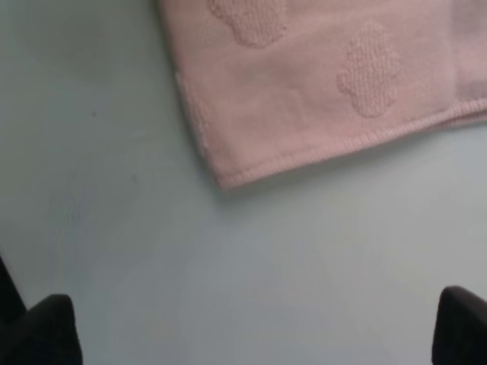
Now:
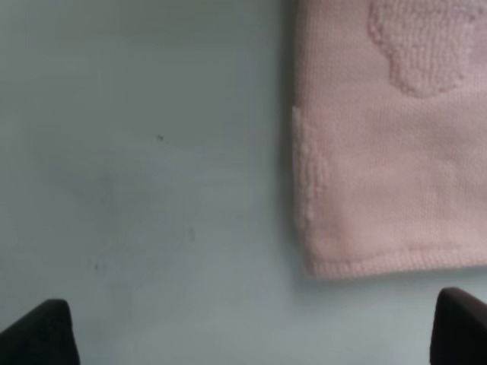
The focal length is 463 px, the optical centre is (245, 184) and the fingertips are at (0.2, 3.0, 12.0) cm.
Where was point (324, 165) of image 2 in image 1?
[205, 108]
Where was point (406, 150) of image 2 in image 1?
[262, 87]
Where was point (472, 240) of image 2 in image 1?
[324, 140]
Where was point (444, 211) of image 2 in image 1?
[300, 124]
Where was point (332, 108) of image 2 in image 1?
[200, 68]
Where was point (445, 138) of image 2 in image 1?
[286, 73]
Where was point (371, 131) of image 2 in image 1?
[233, 78]
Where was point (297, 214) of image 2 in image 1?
[197, 146]
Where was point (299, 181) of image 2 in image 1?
[192, 123]
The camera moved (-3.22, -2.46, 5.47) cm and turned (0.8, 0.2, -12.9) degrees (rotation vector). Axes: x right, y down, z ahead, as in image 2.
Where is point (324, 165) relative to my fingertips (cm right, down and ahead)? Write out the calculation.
Same point in image 1: (205, 108)
Lens distortion: small
With the camera's turn undone = (205, 108) rotated by (-0.8, -0.2, 12.9) degrees = (221, 107)
Parallax in x = 221 - 324 = -103 px
Pixels from centre = 221 - 245 = -24 px
Depth = (focal length × move right - pixels from centre × move ahead) / parallax = (463 × (-3.22) - (-24) × 5.47) / (-103) = (-1490.86 - (-131.28)) / (-103) = -1359.58 / (-103) = 13.2 cm
Right of the camera = (x - centre x) × depth / focal length = (324 - 245) × 13.2 / 463 = 2.3 cm
Down from the camera = (y - centre y) × depth / focal length = (165 - 184) × 13.2 / 463 = -0.5 cm
Offset = (right, down, depth) - fingertips = (2.3, -0.5, 13.2) - (0.2, 3.0, 12.0) = (2.1, -3.5, 1.2) cm
Between the fingers? no
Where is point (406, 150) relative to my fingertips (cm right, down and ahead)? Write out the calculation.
Same point in image 1: (262, 87)
Lens distortion: small
With the camera's turn undone = (262, 87) rotated by (-0.8, -0.2, 12.9) degrees = (281, 100)
Parallax in x = 281 - 406 = -125 px
Pixels from centre = 281 - 245 = 36 px
Depth = (focal length × move right - pixels from centre × move ahead) / parallax = (463 × (-3.22) - 36 × 5.47) / (-125) = (-1490.86 - 196.92) / (-125) = -1687.78 / (-125) = 13.5 cm
Right of the camera = (x - centre x) × depth / focal length = (406 - 245) × 13.5 / 463 = 4.7 cm
Down from the camera = (y - centre y) × depth / focal length = (150 - 184) × 13.5 / 463 = -1.0 cm
Offset = (right, down, depth) - fingertips = (4.7, -1.0, 13.5) - (0.2, 3.0, 12.0) = (4.5, -4.0, 1.5) cm
Between the fingers? no
